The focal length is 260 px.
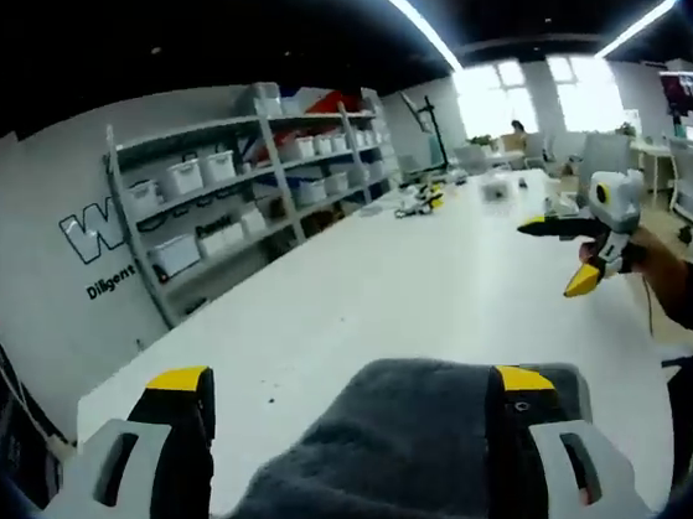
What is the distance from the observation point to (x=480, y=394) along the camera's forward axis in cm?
26.4

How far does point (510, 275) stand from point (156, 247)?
7.395 ft

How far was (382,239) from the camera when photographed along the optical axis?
3.163 feet

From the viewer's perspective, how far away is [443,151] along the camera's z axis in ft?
6.51

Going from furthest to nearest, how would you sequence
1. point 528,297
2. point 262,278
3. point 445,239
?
point 262,278 > point 445,239 > point 528,297

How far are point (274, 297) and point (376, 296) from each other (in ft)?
1.08

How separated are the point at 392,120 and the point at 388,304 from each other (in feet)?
19.66

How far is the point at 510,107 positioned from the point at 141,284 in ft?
22.11

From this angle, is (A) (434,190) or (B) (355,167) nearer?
(A) (434,190)

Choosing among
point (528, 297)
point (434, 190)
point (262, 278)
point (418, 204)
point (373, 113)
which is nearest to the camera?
point (528, 297)

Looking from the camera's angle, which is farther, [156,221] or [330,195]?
[330,195]

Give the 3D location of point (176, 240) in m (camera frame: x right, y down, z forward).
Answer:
(-1.413, -0.151, 1.861)

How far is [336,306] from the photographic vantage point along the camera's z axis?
1.993 ft

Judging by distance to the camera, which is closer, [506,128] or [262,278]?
[262,278]

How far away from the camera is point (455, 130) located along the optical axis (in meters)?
4.97

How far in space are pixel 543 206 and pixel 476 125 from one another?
5226 mm

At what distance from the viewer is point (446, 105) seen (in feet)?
15.85

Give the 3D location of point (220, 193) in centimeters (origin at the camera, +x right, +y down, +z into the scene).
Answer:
(-138.7, -71.7, 258.9)

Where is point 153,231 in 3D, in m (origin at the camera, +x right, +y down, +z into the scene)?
(-1.827, -0.263, 1.987)

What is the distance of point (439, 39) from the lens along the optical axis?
8.340 ft

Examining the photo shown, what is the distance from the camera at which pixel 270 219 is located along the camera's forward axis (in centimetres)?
296.4

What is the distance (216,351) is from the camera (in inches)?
21.95

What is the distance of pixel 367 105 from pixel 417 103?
1.63 metres
